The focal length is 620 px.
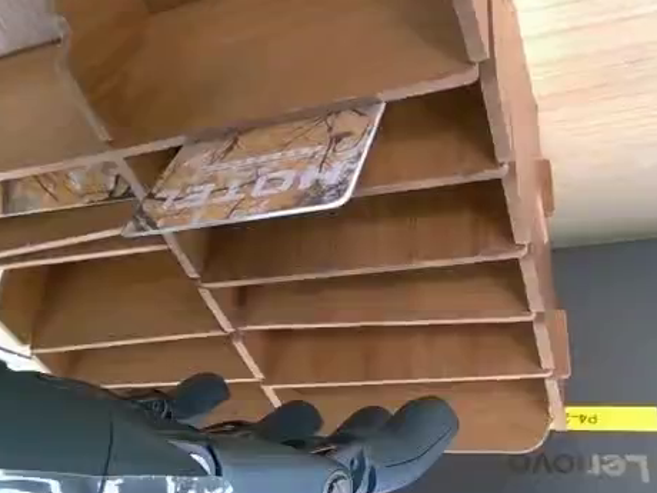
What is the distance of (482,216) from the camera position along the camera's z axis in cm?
17.4

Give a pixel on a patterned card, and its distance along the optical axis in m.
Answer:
(257, 166), 0.140 m

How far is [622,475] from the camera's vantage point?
28.9 centimetres

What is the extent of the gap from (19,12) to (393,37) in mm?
136

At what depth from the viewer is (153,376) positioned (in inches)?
10.05

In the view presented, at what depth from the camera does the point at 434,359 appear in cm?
21.3

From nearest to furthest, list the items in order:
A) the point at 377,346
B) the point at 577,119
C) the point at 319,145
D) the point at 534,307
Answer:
the point at 319,145
the point at 534,307
the point at 377,346
the point at 577,119

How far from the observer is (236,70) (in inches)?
6.52

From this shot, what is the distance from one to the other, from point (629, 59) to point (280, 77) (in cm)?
15.7

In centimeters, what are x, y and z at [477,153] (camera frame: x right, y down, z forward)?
(3.6, -2.3, 15.4)

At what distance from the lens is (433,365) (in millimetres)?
212

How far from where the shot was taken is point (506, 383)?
0.735 ft

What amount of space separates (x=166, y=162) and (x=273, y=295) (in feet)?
0.197

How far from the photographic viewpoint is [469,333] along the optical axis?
0.212m

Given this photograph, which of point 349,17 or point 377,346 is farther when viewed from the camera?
point 377,346

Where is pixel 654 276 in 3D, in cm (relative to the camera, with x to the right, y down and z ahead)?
(18.2, 1.7, 35.0)

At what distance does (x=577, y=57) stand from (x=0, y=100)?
0.212m

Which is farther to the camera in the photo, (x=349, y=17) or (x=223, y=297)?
(x=223, y=297)
